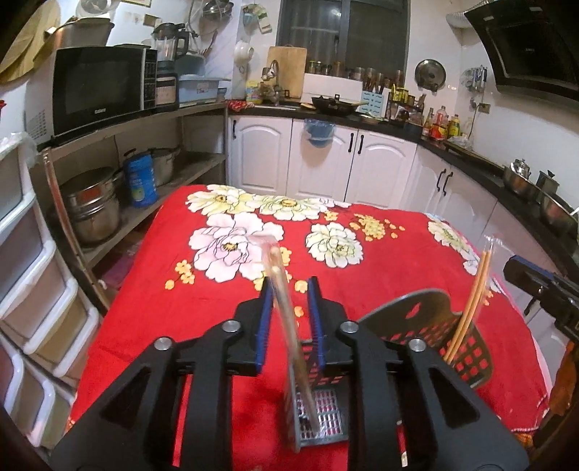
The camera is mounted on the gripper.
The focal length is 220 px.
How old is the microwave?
Can't tell from the photo.
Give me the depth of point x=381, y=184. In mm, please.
1392
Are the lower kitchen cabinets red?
No, they're white.
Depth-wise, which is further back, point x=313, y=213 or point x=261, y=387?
point x=313, y=213
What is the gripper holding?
Nothing clearly; a long utensil is between its open jaws.
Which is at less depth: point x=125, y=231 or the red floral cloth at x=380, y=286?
red floral cloth at x=380, y=286
